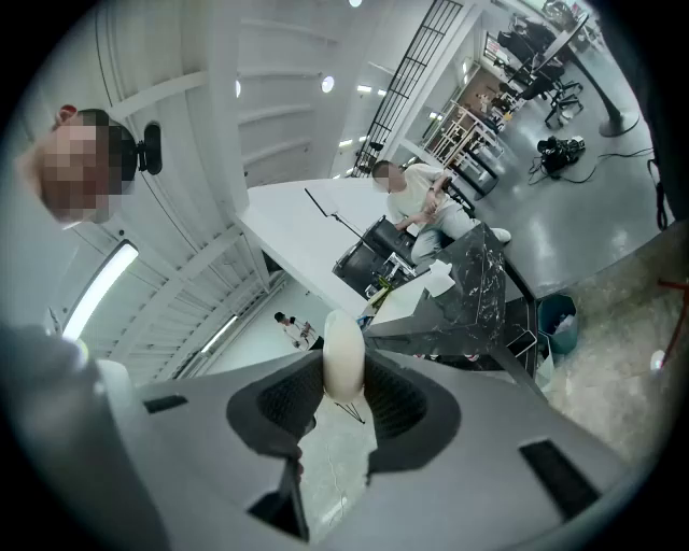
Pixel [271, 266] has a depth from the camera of 12.2 ft.
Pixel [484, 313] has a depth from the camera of 1.1 ft.
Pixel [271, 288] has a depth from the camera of 14.4 ft.
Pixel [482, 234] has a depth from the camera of 1.7 ft.
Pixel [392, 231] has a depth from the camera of 8.7 ft.
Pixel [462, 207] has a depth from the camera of 3.6 ft.
